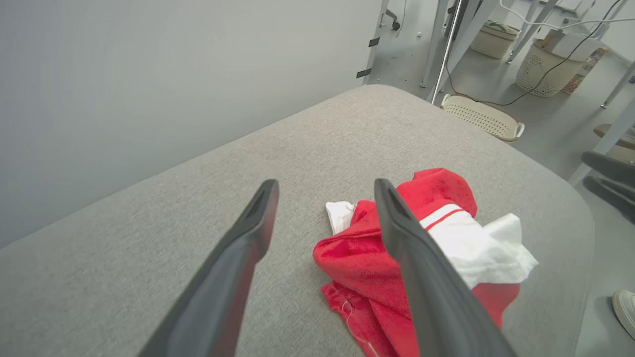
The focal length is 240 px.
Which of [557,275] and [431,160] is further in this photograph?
[431,160]

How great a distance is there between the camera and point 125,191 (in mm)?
314

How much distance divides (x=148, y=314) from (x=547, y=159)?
1.725 meters

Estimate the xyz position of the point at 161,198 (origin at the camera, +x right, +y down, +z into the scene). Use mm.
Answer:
(-192, 36, 301)

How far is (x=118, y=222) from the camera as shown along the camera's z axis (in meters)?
0.272

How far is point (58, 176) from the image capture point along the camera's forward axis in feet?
1.355

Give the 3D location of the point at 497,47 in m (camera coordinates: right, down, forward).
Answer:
(1.531, -1.037, 1.983)

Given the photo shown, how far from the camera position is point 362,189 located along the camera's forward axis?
0.330 m

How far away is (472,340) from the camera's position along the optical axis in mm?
48

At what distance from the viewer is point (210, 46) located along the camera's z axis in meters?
0.440

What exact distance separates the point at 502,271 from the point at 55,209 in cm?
69.3

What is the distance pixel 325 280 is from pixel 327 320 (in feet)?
0.114

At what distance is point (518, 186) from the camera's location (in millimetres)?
377

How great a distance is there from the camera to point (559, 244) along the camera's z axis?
31.0cm

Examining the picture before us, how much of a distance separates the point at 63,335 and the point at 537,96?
252.3cm

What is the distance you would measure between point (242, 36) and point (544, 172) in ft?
1.992

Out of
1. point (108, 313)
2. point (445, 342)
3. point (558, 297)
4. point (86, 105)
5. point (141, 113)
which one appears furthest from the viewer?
point (141, 113)

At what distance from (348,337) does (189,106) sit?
482 mm

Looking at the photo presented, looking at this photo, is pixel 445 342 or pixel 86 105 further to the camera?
pixel 86 105

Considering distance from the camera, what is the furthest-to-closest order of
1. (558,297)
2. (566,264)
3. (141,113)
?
(141,113), (566,264), (558,297)

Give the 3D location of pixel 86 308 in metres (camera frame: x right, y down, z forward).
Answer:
(-0.205, 0.124, 0.205)

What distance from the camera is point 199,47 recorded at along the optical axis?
0.429 m
